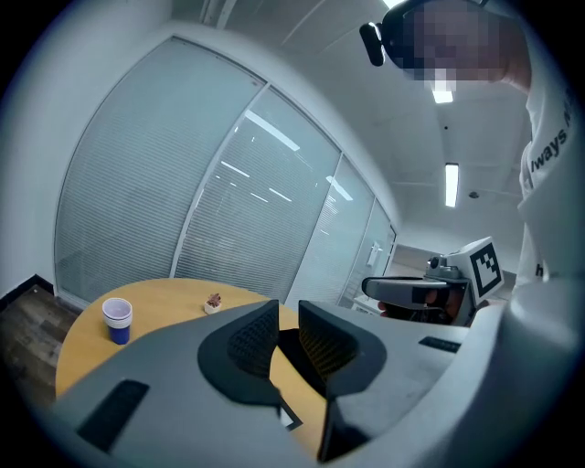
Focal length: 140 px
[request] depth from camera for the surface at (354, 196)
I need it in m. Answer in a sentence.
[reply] The camera is 1.83 metres from the surface at (354, 196).
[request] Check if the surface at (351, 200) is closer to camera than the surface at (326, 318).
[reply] No
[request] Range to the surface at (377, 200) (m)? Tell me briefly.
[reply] Maybe 2.31 metres.
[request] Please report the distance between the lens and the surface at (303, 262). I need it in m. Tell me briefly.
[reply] 1.49 metres, roughly.
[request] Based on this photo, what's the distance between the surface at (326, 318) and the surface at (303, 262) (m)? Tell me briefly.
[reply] Estimated: 1.44 metres.
